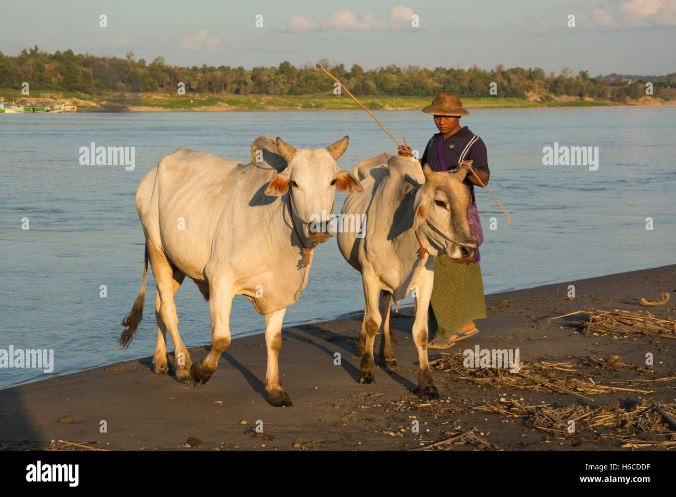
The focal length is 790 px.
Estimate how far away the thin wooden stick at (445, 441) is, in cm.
475.8
